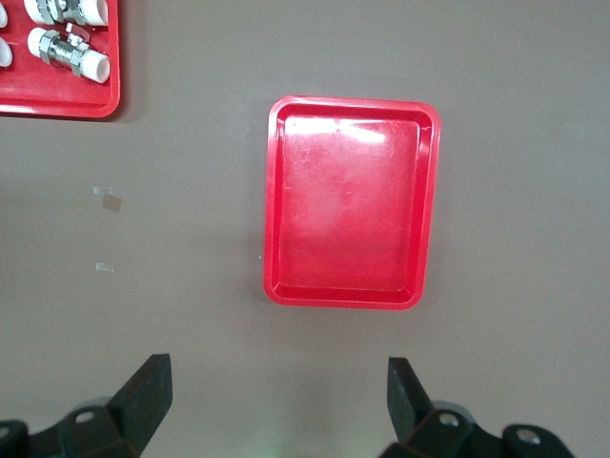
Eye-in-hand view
(1) Depth of the surface at [43, 99] minus depth of the surface at [551, 441]?
Solution: 48.0 centimetres.
(2) Please report the distance between the lens and the plain red tray at pixel [347, 200].
Solution: 60.7 centimetres.
(3) Depth estimate for the surface at [460, 288], please.
Solution: 63.6 centimetres.
(4) Would you say the surface at [488, 427] sits under 100 centimetres away from the camera? True or false?
Solution: True.
(5) How much distance separates the camera from the surface at [528, 145]?
Solution: 59.5 centimetres.
(6) For this image, is the surface at [265, 164] less than 30 centimetres away from the camera? True or false?
Solution: False.
